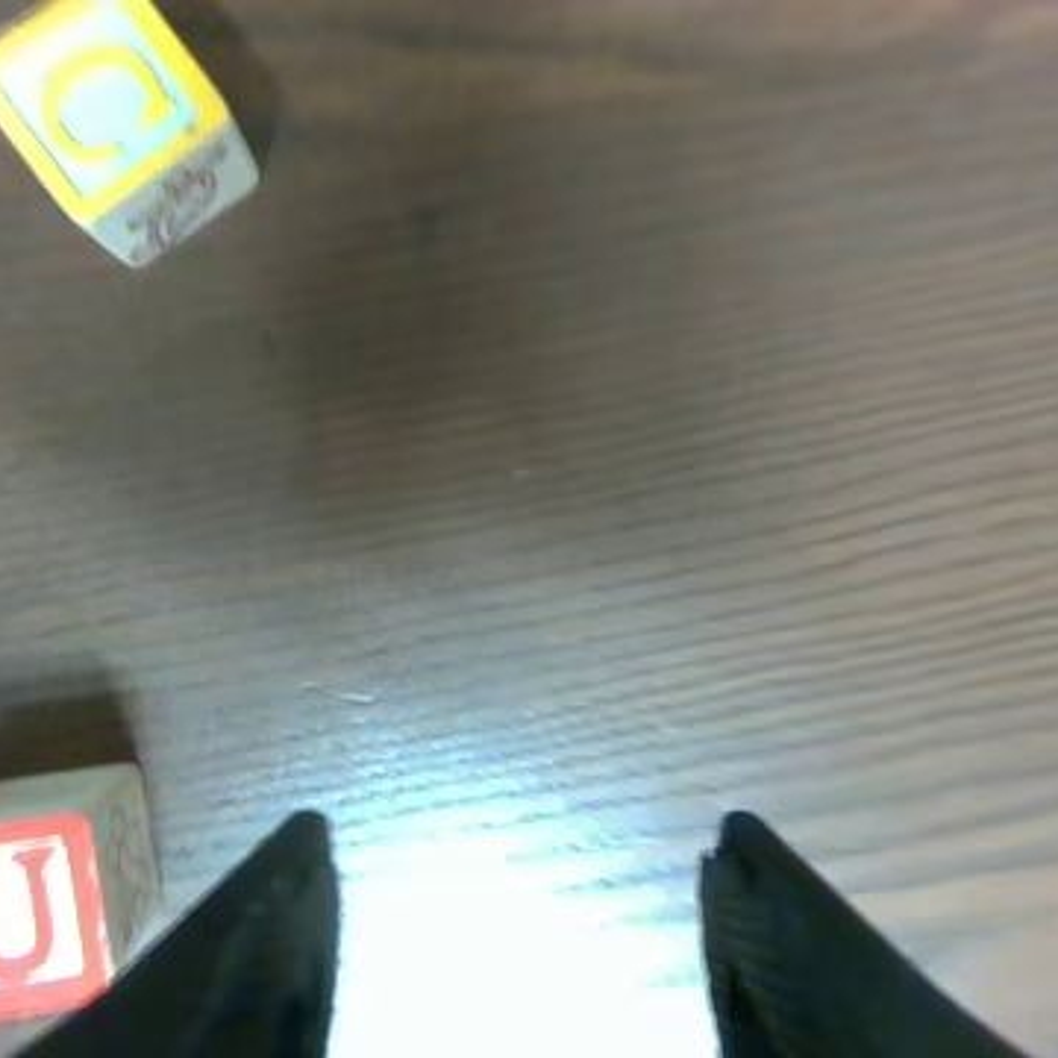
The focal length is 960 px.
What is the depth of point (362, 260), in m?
0.18
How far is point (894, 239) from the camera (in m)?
0.19
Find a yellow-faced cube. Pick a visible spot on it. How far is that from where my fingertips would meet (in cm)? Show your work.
Where the fingertips would meet: pixel (502, 867), depth ≈ 9.5 cm
Yellow-faced cube: pixel (83, 74), depth ≈ 14.5 cm
Forward = object depth - fingertip depth = 14.5 - 9.5 = 5.0 cm
Right of the fingertips ≈ -6.5 cm
Down from the fingertips ≈ -10.3 cm
Distance = sqrt(forward^2 + right^2 + down^2) = sqrt(5.0^2 + (-6.5)^2 + (-10.3)^2) = 13.2 cm
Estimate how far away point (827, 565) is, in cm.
19.1
